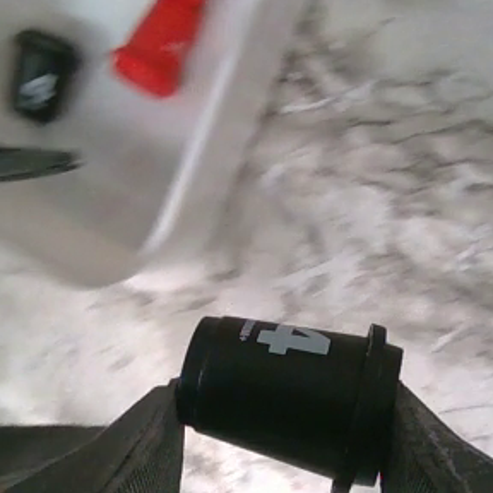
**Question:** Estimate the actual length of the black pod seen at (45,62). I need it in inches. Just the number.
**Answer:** 2

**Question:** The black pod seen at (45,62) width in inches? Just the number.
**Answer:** 1

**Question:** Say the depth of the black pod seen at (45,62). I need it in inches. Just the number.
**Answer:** 13

